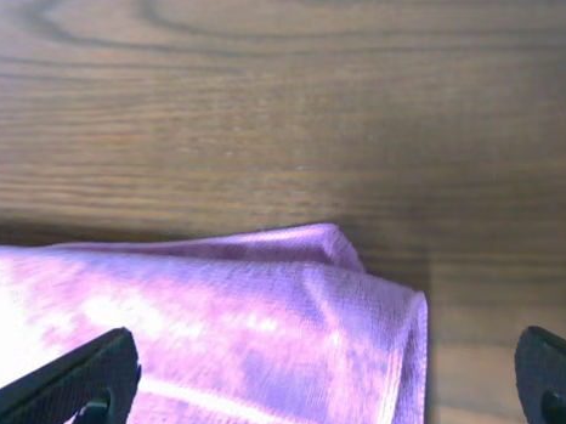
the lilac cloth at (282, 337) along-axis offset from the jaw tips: 5.9 centimetres
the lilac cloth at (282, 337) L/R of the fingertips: left
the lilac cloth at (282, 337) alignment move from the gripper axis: 1.7 centimetres to the left / 4.6 centimetres down
